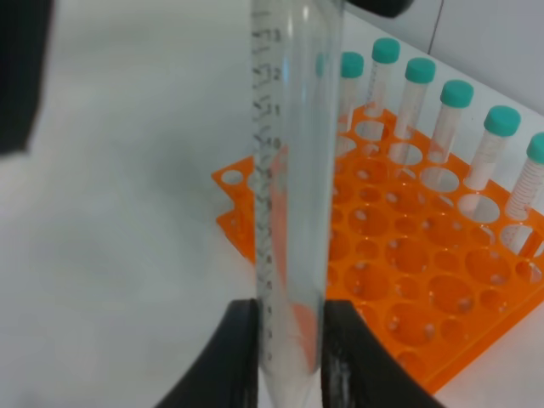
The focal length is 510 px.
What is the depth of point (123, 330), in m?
0.358
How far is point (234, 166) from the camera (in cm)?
40.6
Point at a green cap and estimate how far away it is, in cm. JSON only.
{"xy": [503, 119], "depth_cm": 34.2}
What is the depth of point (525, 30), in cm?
52.2
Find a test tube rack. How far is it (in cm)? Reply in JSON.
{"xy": [431, 278], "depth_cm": 33.0}
